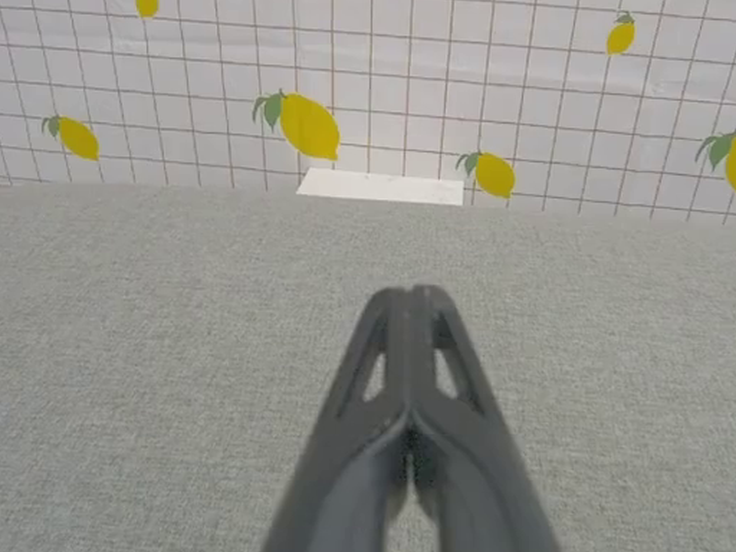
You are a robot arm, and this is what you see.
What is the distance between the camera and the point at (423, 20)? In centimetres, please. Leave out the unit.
86.1

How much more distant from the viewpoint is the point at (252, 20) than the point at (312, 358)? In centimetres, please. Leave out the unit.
58.1

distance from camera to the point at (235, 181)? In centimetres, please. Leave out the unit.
101.3

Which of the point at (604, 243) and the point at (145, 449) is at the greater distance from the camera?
point at (604, 243)

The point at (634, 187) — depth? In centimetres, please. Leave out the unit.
94.3

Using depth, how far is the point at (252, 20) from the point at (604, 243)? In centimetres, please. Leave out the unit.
63.9

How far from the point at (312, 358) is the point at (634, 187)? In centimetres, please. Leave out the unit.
75.9

